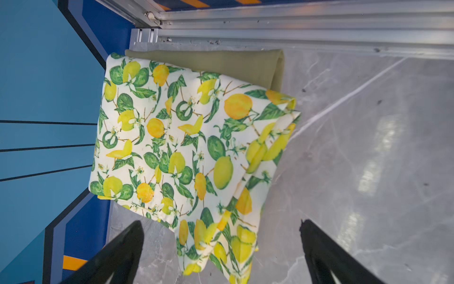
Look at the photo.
**where's the olive-green skirt @ <221, 61> from the tool tip, lateral vertical and depth**
0.2 centimeters left; 8.1 centimeters up; 12.3 centimeters forward

**How far to the side of the end effector does the lemon skirt @ <184, 147> lie?**
4.1 centimeters left

**if the hand moves 12 centimeters straight ahead, does it still fall short of the lemon skirt @ <184, 147>
(yes/no)**
No

